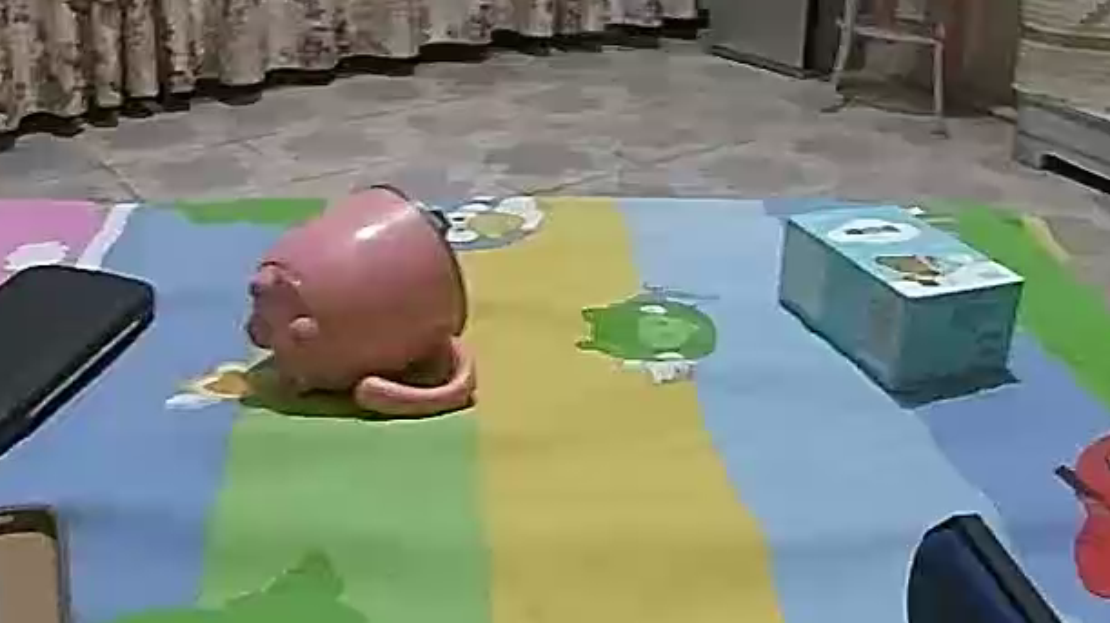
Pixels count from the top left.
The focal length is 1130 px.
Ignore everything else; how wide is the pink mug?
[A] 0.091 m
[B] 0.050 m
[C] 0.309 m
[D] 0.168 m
[A] 0.091 m
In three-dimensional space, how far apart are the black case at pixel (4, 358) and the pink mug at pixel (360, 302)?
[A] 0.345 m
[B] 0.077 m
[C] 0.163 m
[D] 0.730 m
[C] 0.163 m
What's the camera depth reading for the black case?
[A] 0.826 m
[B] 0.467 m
[B] 0.467 m
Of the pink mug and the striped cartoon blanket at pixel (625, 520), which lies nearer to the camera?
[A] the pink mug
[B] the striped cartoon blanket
[B] the striped cartoon blanket
